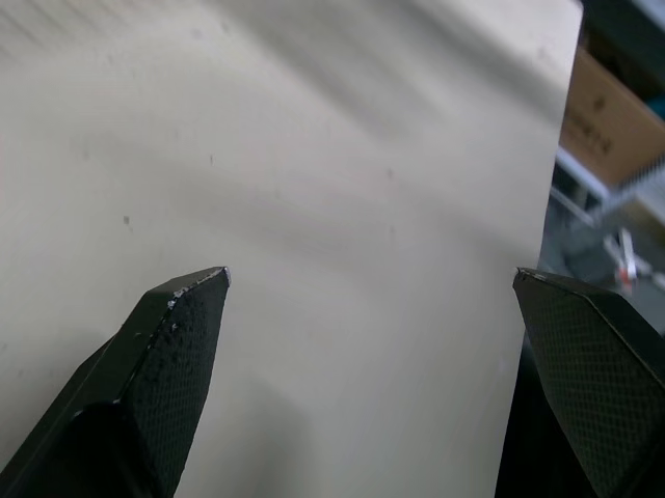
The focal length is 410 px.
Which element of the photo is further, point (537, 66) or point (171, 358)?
point (537, 66)

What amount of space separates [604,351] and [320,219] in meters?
0.119

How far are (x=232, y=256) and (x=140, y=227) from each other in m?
0.031

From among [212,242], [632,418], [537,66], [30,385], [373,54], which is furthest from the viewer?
[537,66]

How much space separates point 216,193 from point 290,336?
0.060m

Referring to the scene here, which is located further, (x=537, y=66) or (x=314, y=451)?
(x=537, y=66)

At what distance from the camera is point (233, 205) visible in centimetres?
15.2

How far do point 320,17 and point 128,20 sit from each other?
11.8 cm

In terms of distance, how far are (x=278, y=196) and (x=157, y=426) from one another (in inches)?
4.49

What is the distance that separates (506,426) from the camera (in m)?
0.160

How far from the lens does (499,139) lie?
0.282 metres

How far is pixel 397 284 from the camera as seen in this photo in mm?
171

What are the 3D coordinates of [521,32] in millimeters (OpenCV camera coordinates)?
(191, -221, 413)

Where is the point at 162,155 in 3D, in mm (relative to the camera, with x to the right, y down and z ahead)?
(-64, -34, 149)

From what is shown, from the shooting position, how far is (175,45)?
183mm

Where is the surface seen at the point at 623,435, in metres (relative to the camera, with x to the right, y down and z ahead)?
(0.045, 0.029, 0.062)

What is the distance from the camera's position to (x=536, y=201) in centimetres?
26.5

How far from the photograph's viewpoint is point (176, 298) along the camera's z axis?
7.0cm

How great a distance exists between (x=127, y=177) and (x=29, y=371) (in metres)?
0.067

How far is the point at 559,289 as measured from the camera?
79 millimetres

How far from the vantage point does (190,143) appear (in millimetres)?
158

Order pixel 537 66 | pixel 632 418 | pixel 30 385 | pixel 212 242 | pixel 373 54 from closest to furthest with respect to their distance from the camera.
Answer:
pixel 632 418 < pixel 30 385 < pixel 212 242 < pixel 373 54 < pixel 537 66

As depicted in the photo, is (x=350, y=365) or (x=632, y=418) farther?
(x=350, y=365)
